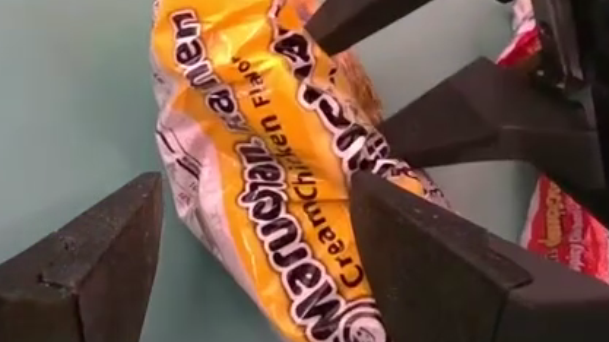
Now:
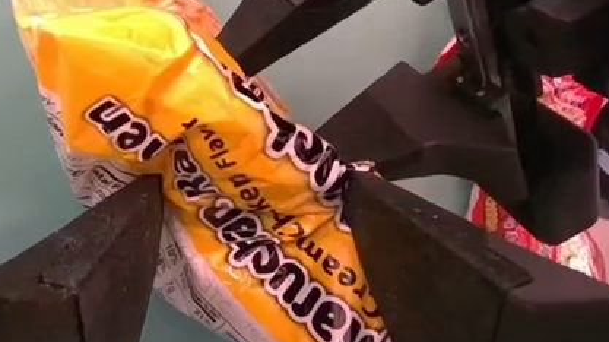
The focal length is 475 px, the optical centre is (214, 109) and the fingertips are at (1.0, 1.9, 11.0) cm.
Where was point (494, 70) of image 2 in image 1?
[575, 62]
